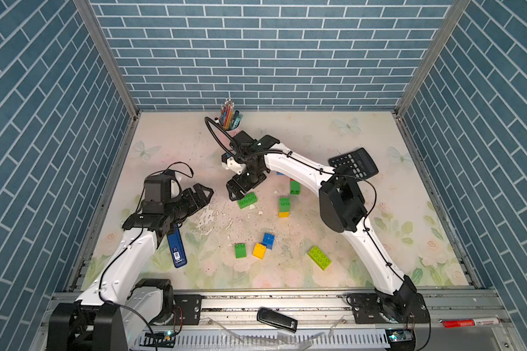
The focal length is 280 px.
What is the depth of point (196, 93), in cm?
120.1
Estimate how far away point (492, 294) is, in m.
0.79
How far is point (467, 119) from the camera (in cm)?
87.9
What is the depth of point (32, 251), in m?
0.70
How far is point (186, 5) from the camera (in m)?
0.91
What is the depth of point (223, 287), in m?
0.79
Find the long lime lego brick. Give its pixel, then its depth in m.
(317, 254), 0.836 m
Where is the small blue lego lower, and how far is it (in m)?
(268, 239), 0.838 m
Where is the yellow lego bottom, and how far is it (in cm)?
(259, 251), 83.7 cm
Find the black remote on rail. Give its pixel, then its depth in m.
(269, 316), 0.713 m
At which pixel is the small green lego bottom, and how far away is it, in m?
(240, 248), 0.838 m
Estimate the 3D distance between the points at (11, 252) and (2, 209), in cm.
11.1
